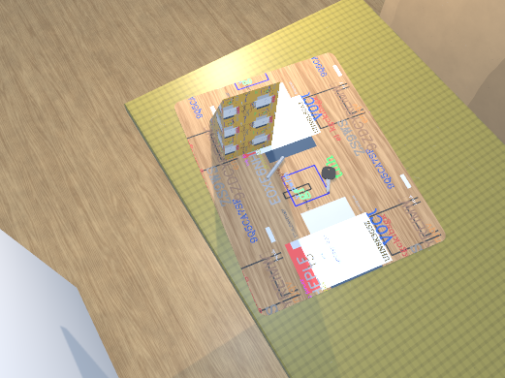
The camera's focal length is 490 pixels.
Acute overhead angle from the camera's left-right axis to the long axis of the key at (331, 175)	82°
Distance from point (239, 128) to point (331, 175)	19.0 centimeters
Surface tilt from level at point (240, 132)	90°
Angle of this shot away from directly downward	24°
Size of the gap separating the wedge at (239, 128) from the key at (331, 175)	10.1 centimeters
